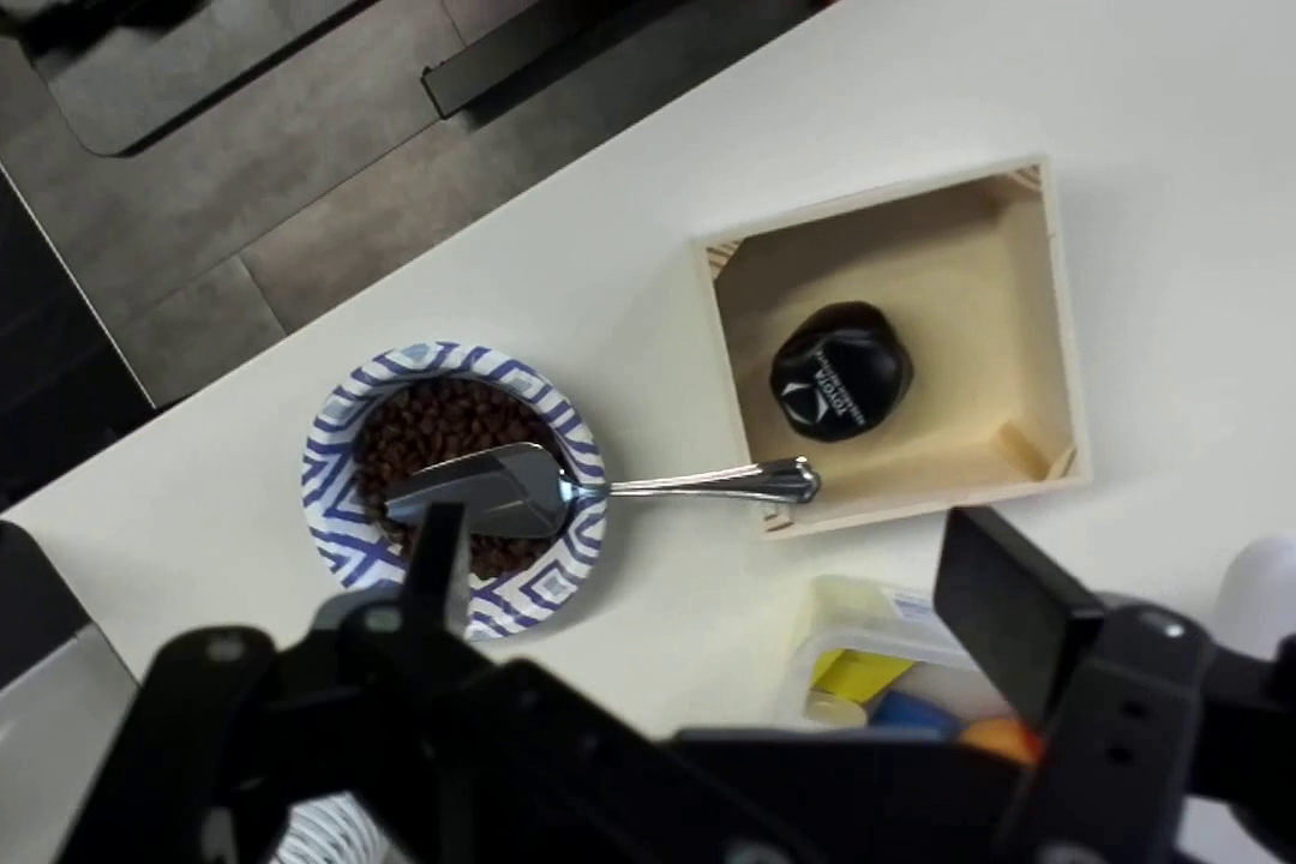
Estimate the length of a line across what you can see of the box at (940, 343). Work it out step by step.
Actual span ≈ 13.9 cm
Edges: (735, 387), (1069, 317)
Span in pixels = sqrt((1069 - 735)^2 + (387 - 317)^2) = 341 px
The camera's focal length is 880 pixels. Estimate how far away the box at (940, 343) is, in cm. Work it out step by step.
Distance = focal length * actual span / span in pixels = 880 * 13.9 / 341 = 35.9 cm
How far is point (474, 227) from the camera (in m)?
0.425
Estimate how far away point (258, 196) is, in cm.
138.1
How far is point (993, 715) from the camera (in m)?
0.438
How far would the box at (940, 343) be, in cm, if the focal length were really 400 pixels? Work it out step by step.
Distance = focal length * actual span / span in pixels = 400 * 13.9 / 341 = 16.3 cm
